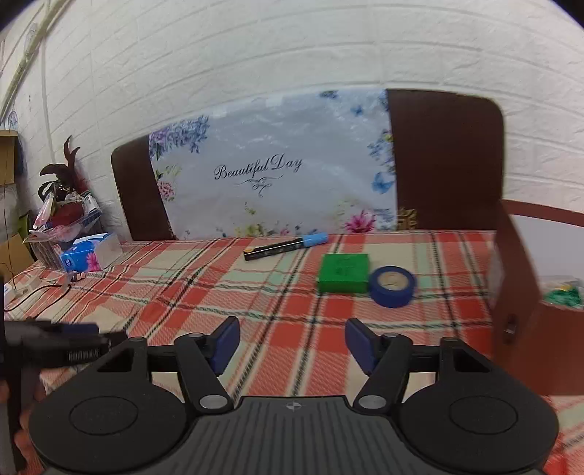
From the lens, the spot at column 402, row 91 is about 0.340 metres away.
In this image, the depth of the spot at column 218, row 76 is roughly 0.404 metres.
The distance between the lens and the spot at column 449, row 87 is 0.325 metres.
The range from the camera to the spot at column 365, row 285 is 0.306 metres.
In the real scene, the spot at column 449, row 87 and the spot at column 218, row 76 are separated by 0.408 metres, point to point.
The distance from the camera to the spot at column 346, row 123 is 0.386 metres.
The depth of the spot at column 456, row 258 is 0.332 metres.
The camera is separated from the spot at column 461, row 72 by 0.304 metres.
